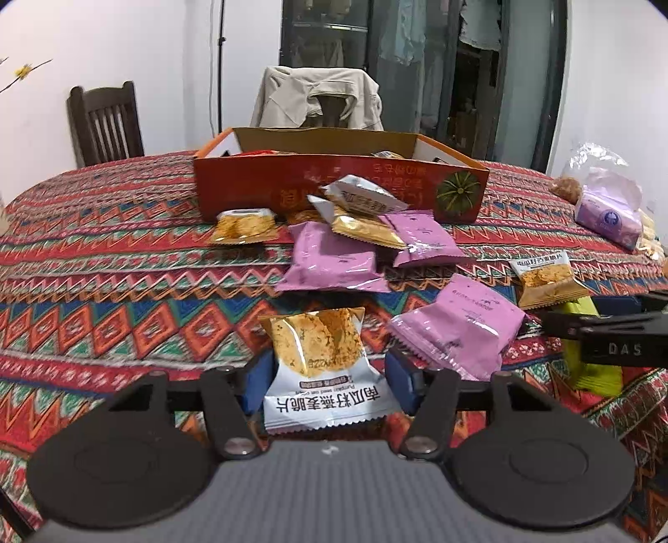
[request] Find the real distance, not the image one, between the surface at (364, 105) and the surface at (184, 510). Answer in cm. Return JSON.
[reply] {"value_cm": 137.6}
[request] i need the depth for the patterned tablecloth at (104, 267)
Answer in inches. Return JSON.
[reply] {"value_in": 9.1}
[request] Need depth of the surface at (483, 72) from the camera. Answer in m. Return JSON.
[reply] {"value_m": 2.772}
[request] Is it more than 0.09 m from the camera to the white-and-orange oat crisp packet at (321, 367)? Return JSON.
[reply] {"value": true}
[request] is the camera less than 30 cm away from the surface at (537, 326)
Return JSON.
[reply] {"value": true}
